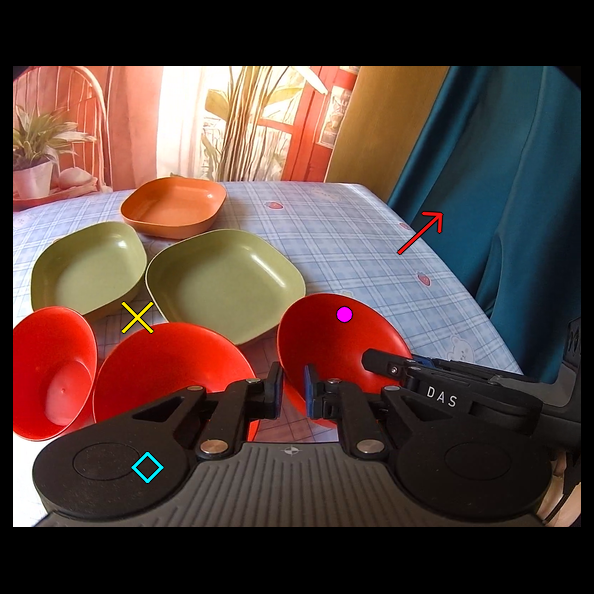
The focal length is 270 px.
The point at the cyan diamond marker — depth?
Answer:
4.7 cm or so.
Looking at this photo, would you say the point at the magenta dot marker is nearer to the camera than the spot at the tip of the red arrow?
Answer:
yes
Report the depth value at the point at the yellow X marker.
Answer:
About 23.4 cm from the camera.
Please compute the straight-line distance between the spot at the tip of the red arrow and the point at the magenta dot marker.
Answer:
Straight line: 40.7 cm.
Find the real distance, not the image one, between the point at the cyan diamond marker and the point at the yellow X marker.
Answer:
It comes to 22.4 cm.
